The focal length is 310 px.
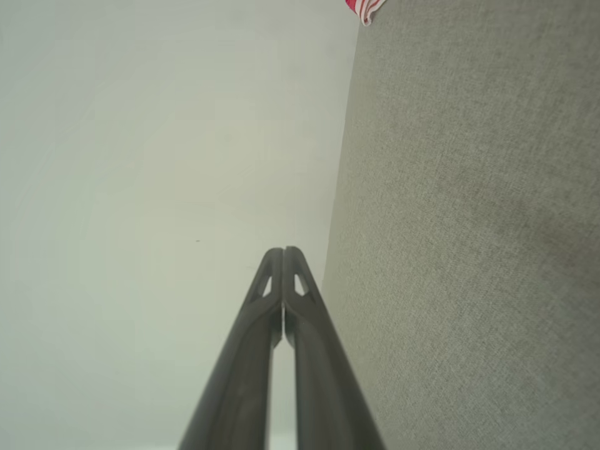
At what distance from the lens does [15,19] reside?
40.3 centimetres

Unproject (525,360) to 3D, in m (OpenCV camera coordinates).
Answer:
(0.105, 0.063, 0.137)

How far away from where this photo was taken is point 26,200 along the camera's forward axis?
0.492 meters

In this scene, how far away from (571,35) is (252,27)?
0.438 meters

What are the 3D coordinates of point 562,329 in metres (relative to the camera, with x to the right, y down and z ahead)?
(0.108, 0.043, 0.122)

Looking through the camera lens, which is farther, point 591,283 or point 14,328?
point 14,328

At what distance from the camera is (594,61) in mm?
115

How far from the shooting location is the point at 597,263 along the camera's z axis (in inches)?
4.38

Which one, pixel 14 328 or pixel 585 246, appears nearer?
pixel 585 246

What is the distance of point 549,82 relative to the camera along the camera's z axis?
0.132 meters

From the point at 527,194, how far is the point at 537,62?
0.189 ft

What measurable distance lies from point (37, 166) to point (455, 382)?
24.73 inches

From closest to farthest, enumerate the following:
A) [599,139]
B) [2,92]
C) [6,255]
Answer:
[599,139] → [2,92] → [6,255]

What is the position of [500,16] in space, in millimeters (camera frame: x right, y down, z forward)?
(100, -104, 157)

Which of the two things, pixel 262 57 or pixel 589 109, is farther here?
pixel 262 57

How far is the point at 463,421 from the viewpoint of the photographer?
6.74 inches

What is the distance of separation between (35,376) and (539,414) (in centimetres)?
82.9

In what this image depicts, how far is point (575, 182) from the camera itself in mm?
120

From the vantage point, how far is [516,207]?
5.75 inches

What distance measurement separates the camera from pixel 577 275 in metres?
0.118

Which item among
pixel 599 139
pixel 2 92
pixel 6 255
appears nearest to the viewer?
pixel 599 139

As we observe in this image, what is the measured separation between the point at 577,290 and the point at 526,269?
0.023 meters

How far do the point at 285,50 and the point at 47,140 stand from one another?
39.7cm
